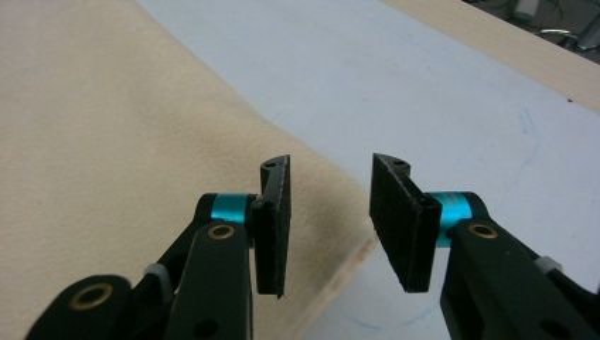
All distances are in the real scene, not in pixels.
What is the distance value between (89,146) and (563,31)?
1.50 metres

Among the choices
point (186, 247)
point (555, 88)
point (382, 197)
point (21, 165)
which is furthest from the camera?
point (555, 88)

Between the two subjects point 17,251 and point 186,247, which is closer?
point 186,247

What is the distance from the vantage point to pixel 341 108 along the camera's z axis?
0.20 m

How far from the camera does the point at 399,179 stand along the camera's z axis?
86mm

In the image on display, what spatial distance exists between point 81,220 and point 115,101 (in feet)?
0.27

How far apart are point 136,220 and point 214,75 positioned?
10.5 cm

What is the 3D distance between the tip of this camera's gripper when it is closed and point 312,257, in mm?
52

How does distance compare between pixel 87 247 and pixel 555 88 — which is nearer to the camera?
pixel 87 247

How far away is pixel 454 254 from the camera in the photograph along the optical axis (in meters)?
0.07

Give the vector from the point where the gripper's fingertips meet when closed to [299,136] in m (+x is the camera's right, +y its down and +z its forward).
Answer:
(-0.009, -0.027, 0.078)

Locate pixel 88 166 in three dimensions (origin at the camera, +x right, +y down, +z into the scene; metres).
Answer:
(-0.124, -0.002, 0.180)

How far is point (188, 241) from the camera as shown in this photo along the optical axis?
73 mm

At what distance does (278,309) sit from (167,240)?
6.7 centimetres

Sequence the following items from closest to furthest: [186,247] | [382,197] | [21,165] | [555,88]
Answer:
[186,247]
[382,197]
[21,165]
[555,88]

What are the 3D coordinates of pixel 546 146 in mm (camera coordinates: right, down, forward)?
(152, -14, 188)

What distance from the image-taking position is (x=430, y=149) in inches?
7.32

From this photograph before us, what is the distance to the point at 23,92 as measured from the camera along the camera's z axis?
20.7 centimetres

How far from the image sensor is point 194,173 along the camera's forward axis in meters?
0.17

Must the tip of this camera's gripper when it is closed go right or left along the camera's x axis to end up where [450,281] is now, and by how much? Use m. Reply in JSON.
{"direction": "right", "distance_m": 0.027}

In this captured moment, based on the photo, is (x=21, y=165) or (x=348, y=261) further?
(x=21, y=165)

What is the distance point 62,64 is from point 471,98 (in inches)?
11.32

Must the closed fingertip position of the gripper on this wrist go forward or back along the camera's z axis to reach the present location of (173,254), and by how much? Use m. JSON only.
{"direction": "back", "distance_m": 0.042}

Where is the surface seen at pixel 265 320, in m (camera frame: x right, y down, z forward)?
(-0.016, 0.069, 0.140)

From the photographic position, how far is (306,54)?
0.22 meters

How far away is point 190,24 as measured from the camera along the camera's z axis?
0.24 metres

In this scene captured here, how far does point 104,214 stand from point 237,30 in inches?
6.31
